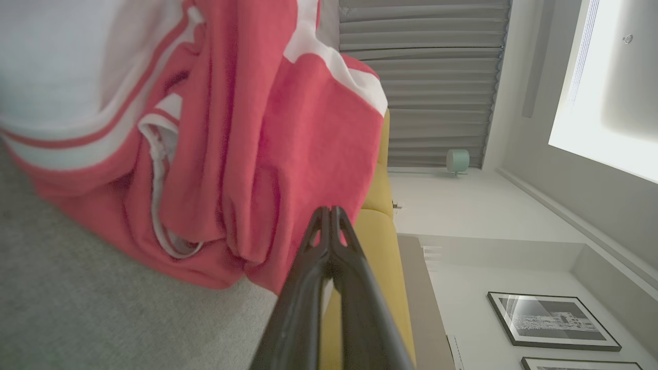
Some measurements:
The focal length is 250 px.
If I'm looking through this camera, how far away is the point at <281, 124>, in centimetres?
It's 11.6cm away.
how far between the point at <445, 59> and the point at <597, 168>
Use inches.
My estimate is 81.4in.
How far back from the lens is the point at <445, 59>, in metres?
Depth: 3.174m.
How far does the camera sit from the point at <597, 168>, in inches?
Somewhere near 78.5in.
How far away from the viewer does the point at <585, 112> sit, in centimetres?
Somewhere near 216.3cm.
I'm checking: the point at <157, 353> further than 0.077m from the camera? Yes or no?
yes
